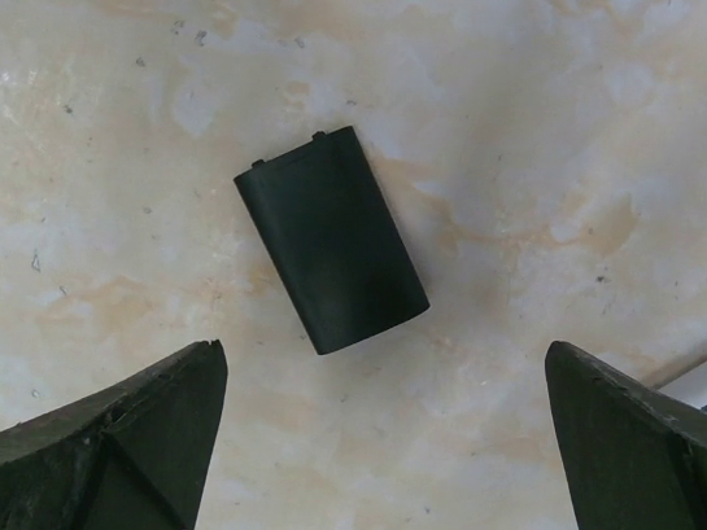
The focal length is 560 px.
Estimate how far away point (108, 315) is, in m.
0.182
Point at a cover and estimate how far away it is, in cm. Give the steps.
Pixel: (331, 257)
Edges: (291, 150), (377, 334)
Apparent span = √((377 - 291)² + (334 - 150)²) = 203 px
Actual span ≈ 6.1 cm
Depth = focal length × actual span / apparent span = 560 × 6.1 / 203 = 16.8 cm
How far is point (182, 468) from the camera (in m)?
0.118
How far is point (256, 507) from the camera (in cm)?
20.5
